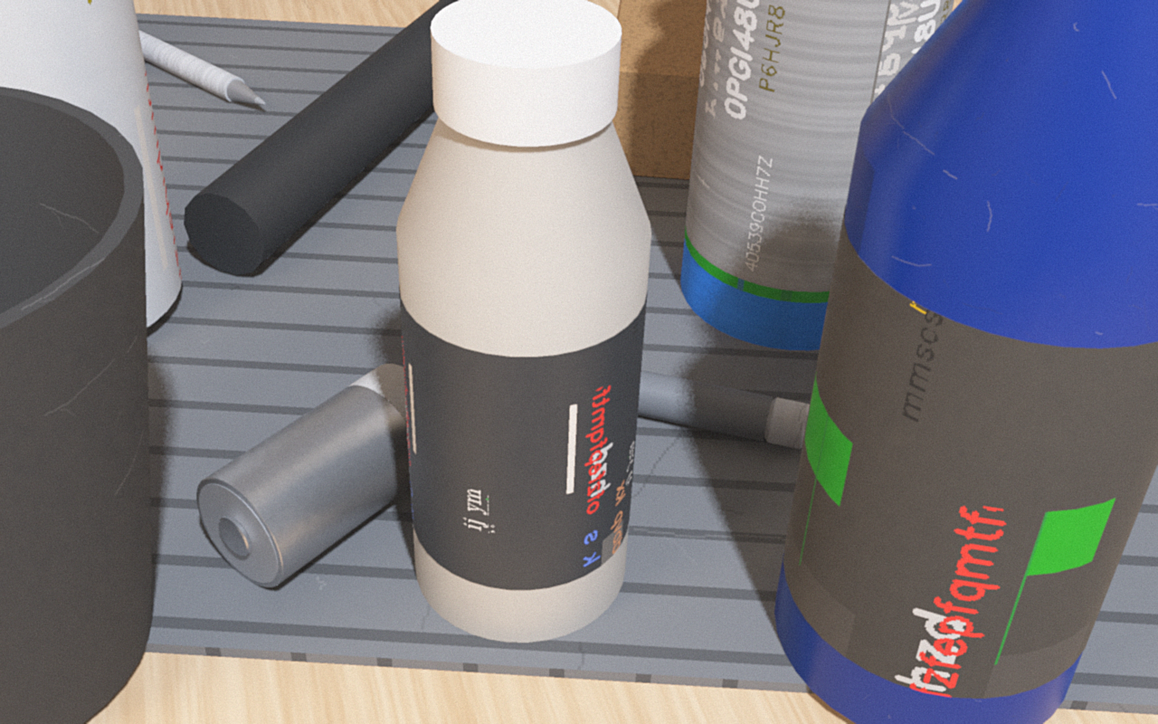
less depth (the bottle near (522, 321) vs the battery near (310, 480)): bottle
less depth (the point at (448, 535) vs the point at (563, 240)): point at (563, 240)
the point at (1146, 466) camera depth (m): 0.21
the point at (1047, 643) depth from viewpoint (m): 0.23
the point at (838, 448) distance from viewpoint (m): 0.23
